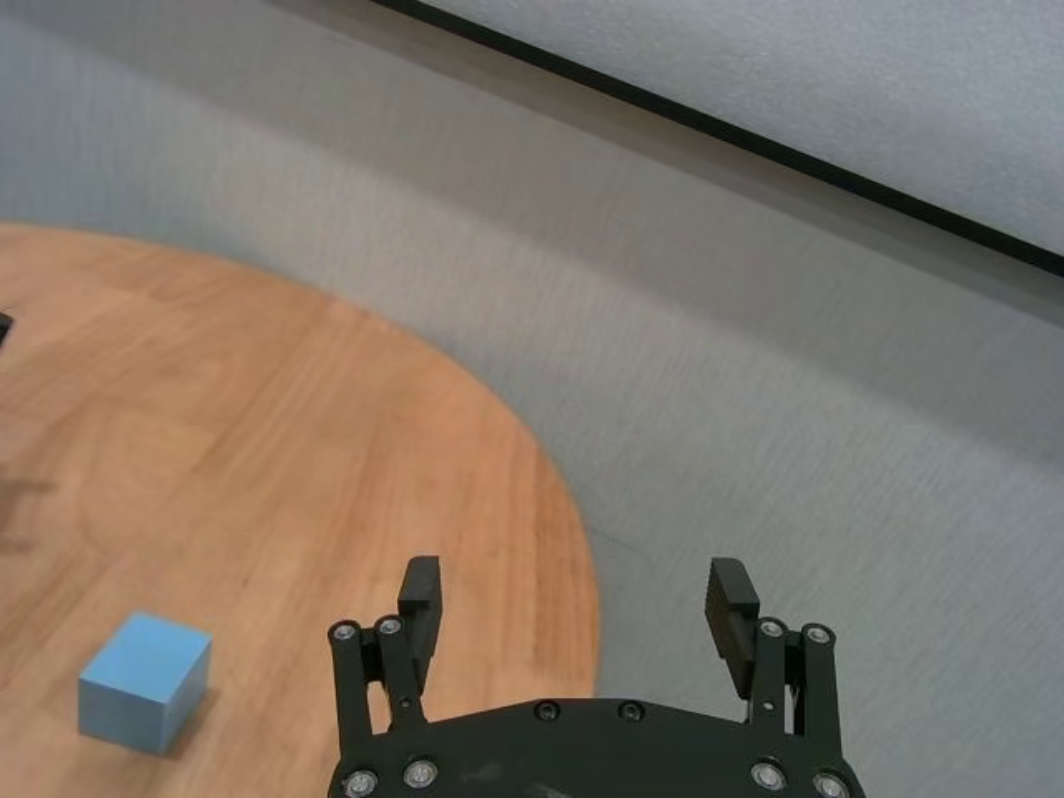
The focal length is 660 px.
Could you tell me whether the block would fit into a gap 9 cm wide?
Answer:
Yes.
